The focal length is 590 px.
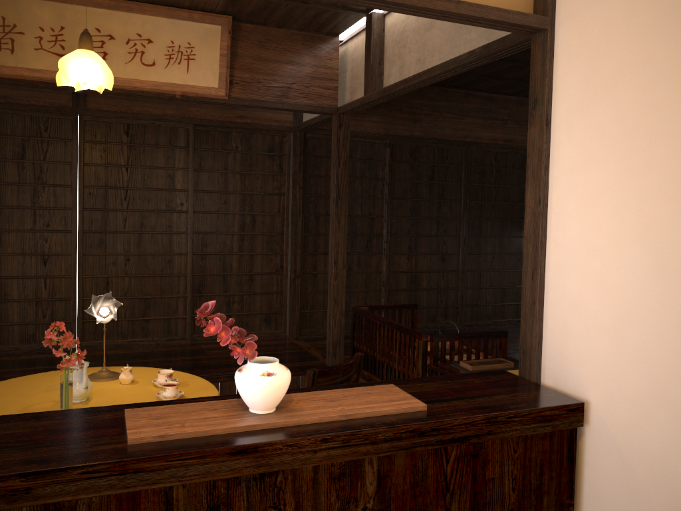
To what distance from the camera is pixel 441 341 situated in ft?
11.8

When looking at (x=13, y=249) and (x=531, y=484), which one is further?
(x=13, y=249)

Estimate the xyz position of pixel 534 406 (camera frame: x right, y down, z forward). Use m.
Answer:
(0.71, 0.62, 2.16)

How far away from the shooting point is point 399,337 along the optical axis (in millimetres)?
3890

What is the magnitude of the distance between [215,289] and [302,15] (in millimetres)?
2638

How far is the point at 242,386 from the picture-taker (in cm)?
192

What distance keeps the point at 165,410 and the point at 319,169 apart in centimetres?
413

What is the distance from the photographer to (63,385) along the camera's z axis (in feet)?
8.87

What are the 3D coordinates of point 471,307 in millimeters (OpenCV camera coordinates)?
(1466, 773, 6579)

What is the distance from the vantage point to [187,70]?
13.6 feet

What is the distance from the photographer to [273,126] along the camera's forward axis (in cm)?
560

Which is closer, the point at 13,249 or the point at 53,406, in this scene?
the point at 53,406

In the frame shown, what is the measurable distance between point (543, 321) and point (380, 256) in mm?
3712

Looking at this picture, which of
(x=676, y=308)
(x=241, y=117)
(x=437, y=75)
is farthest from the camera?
(x=241, y=117)

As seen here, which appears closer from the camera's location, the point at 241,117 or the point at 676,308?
the point at 676,308

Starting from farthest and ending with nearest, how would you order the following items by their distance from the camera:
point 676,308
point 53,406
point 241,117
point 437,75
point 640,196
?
1. point 241,117
2. point 437,75
3. point 53,406
4. point 640,196
5. point 676,308

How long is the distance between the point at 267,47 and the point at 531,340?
2965mm

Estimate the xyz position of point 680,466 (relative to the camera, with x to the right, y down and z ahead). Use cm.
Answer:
(109, 74, 190)

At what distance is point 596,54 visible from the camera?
2233mm

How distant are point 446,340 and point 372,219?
8.77 feet

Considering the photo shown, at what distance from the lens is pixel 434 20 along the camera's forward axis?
11.4 ft

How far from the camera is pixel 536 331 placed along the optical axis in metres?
2.48

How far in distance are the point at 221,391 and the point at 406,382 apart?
7.61 feet
